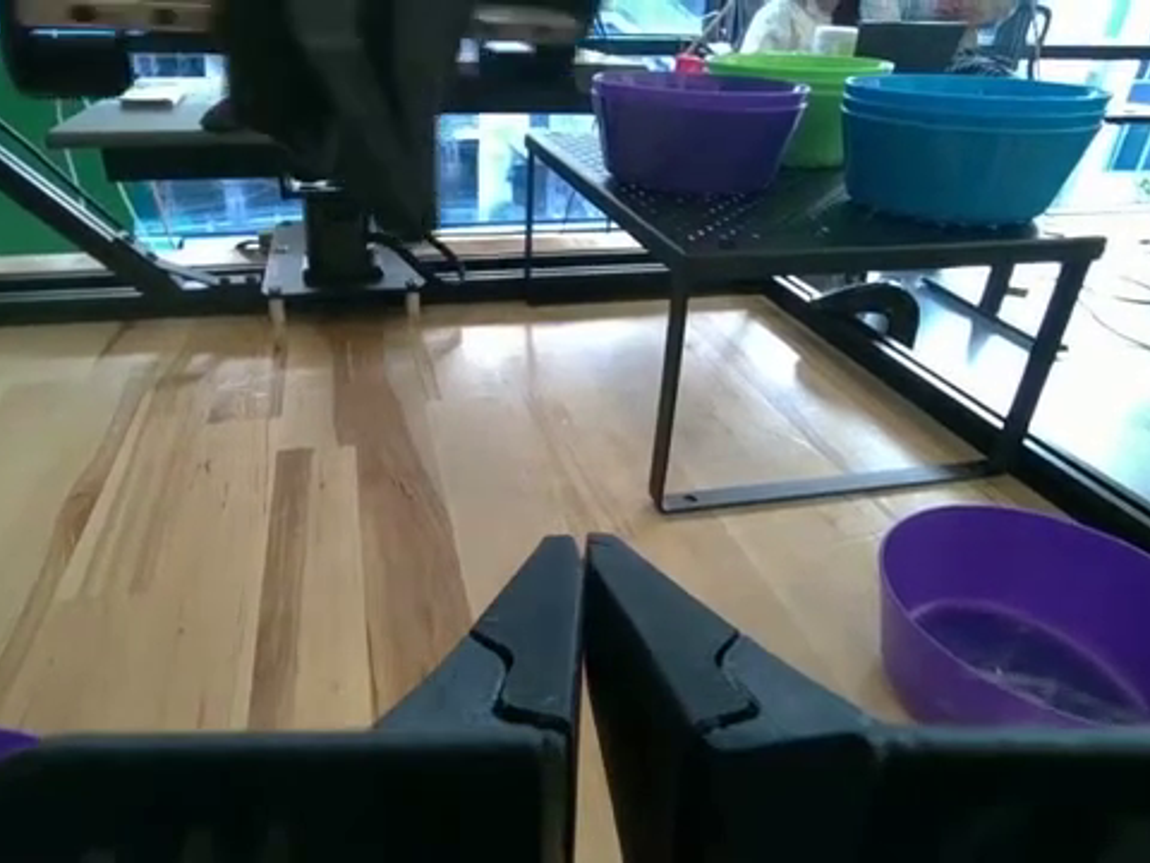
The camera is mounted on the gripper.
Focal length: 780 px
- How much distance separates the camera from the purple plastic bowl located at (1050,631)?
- 0.321m
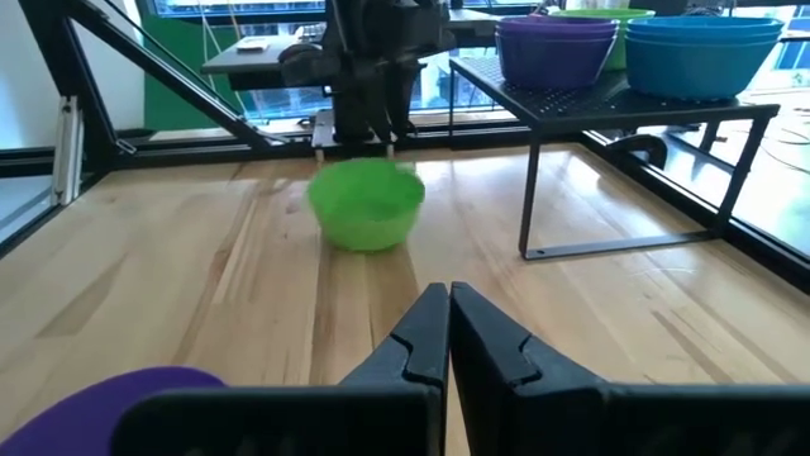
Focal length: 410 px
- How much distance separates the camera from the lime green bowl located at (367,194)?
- 0.471m
